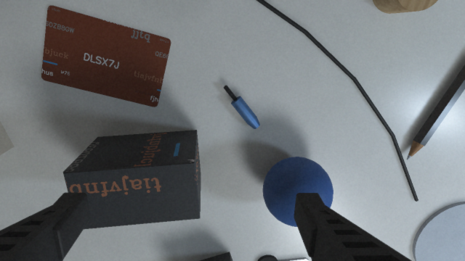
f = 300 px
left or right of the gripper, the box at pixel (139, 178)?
Left.

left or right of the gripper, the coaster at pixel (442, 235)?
Right.

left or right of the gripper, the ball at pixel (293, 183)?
Right.

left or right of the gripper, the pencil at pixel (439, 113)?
Right.

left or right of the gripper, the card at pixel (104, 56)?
Left.

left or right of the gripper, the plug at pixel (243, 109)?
Right.

